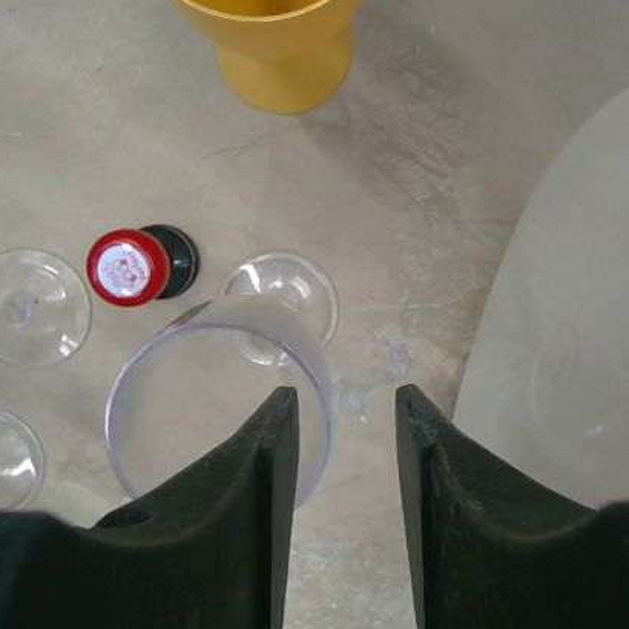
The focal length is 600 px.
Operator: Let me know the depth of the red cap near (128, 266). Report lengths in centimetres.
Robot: 26.7 cm
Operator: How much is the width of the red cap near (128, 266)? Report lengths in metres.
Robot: 0.037 m
